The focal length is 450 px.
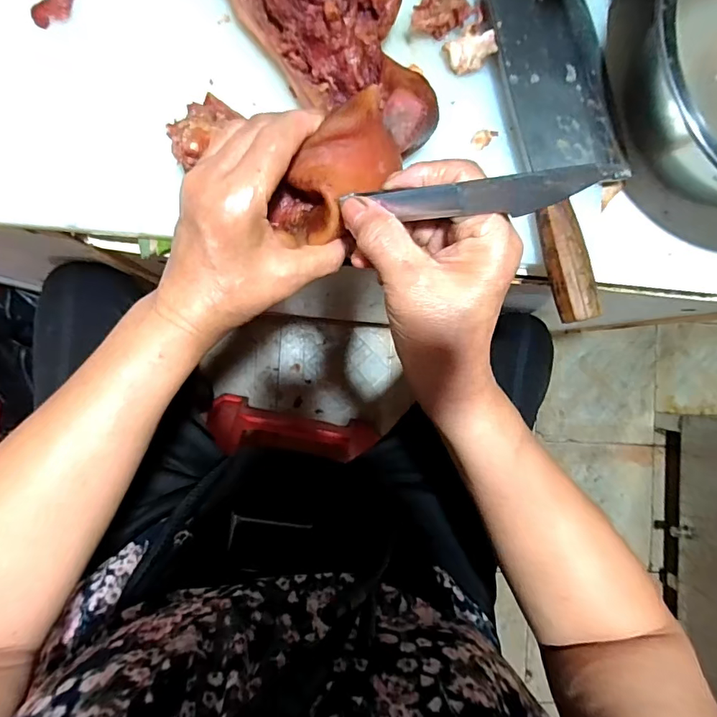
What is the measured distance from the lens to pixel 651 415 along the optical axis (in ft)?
3.663

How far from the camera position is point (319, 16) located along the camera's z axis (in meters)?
0.292

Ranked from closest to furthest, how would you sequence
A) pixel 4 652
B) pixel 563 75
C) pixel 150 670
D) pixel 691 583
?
pixel 150 670 → pixel 4 652 → pixel 563 75 → pixel 691 583

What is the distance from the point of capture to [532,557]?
27.8cm

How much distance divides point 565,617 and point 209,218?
315mm

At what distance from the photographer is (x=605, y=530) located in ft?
0.926

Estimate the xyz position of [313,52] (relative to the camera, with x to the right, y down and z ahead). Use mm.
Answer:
(-31, -211, 304)

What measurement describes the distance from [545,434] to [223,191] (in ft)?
3.259

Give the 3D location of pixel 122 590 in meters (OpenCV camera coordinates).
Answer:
(-0.171, 0.166, 0.324)

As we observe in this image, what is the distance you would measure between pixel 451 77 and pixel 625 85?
165 mm

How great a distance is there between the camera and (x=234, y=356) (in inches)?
38.59

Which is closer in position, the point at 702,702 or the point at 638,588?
the point at 702,702

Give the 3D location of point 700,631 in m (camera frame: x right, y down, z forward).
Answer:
(0.740, 0.590, 1.000)

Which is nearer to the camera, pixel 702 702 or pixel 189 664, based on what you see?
pixel 189 664

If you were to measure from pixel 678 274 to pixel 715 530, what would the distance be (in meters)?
0.834

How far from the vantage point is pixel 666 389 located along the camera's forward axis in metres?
1.130

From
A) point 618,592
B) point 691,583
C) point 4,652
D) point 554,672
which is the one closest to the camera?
point 4,652

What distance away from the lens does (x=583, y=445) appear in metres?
1.079

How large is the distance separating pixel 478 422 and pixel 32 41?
0.407 m

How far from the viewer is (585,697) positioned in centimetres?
26.1

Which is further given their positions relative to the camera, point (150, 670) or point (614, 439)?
point (614, 439)

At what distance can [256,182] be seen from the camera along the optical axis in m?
0.226

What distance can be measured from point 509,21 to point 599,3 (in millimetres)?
93
